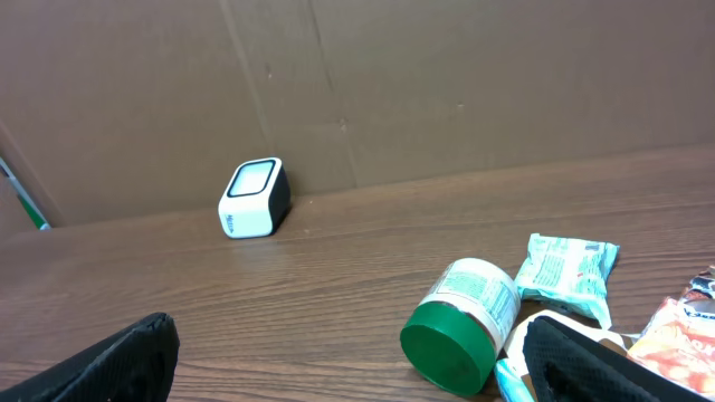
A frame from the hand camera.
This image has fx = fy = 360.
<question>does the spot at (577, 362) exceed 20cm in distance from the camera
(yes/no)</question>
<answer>No</answer>
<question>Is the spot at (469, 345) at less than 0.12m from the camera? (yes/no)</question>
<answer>No</answer>
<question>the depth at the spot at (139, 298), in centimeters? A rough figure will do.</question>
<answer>49</answer>
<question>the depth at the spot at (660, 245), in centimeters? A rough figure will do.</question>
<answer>35</answer>
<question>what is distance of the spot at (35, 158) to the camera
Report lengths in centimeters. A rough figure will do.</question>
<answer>81</answer>
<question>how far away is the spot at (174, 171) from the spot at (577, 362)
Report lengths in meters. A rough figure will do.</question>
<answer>0.79</answer>
